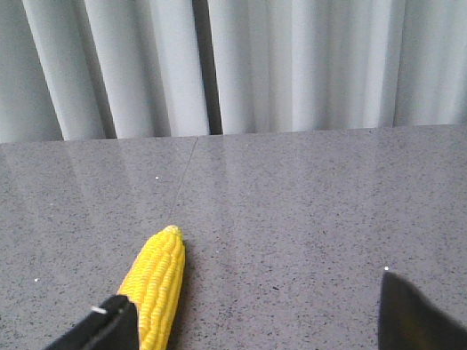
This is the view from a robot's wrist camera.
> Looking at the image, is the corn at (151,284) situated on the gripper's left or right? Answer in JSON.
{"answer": "left"}
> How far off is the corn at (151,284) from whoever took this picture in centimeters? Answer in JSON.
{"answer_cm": 34.5}
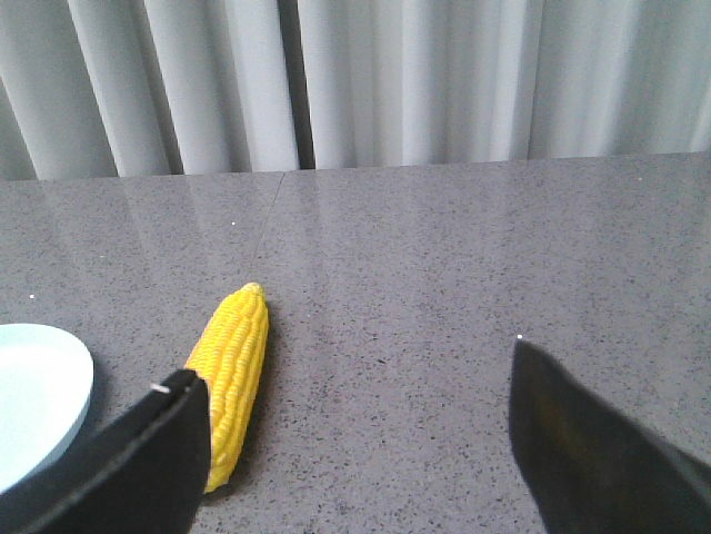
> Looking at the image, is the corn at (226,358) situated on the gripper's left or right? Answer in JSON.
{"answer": "left"}
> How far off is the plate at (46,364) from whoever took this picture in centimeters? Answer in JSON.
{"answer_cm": 41.1}
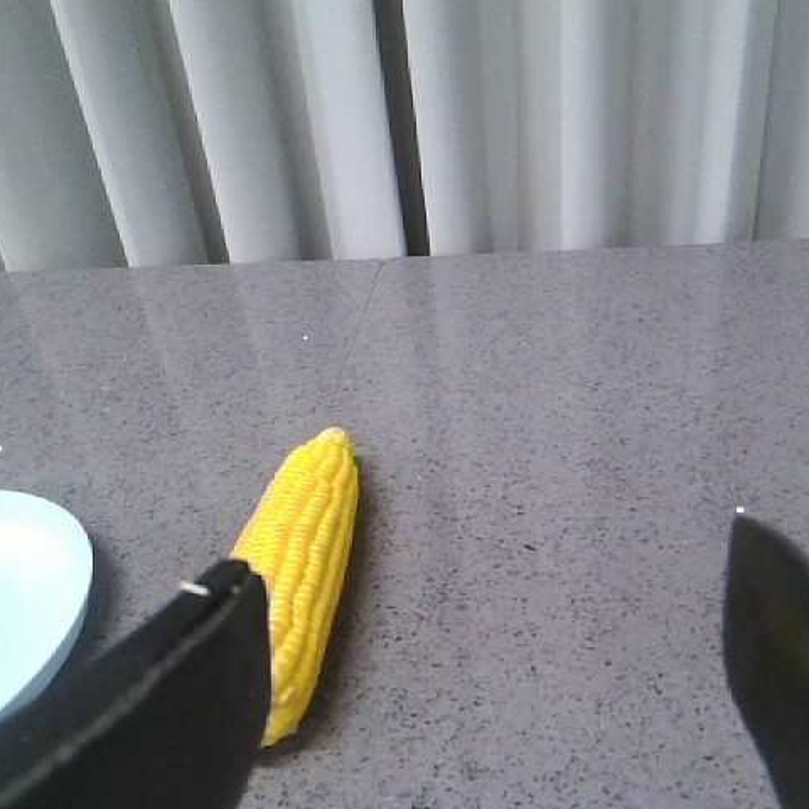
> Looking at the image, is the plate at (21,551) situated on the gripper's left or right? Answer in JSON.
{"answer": "left"}
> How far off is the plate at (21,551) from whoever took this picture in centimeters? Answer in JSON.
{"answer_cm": 41.0}
